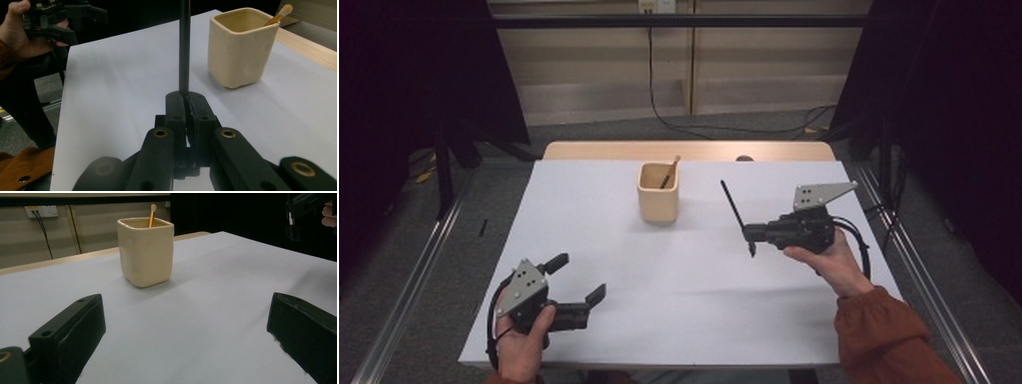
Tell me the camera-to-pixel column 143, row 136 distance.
Approximately 0.266 m

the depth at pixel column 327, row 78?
Approximately 0.304 m

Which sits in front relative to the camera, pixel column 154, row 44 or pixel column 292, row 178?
Pixel column 292, row 178

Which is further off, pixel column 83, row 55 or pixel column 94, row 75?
Pixel column 83, row 55

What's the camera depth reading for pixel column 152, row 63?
Approximately 0.404 m

